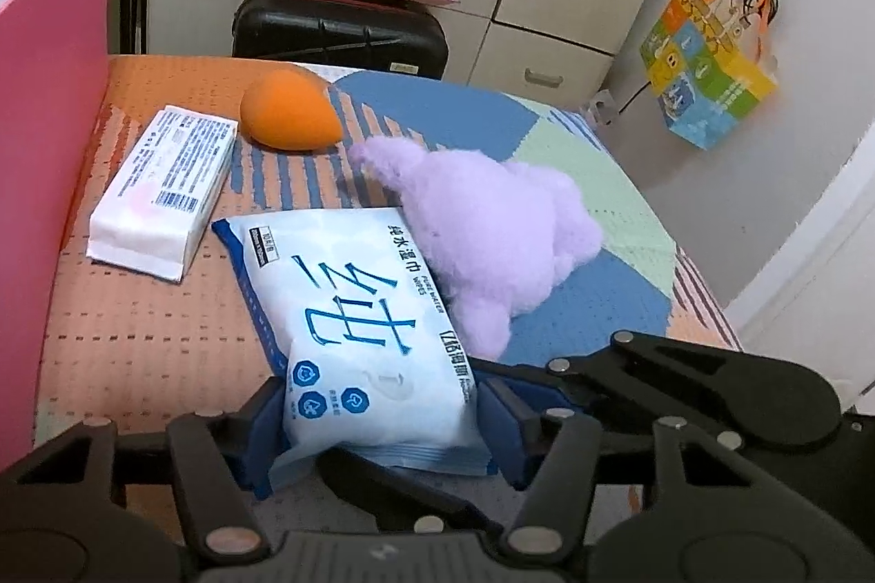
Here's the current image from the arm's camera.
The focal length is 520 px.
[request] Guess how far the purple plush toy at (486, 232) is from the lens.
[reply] around 19.5 centimeters
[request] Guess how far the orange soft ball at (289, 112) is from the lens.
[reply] around 23.6 centimeters
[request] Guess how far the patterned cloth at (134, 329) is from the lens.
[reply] around 16.7 centimeters
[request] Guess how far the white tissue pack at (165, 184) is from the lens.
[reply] around 18.7 centimeters
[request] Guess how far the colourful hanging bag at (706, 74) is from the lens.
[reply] around 66.2 centimeters
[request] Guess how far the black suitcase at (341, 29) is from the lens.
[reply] around 73.3 centimeters
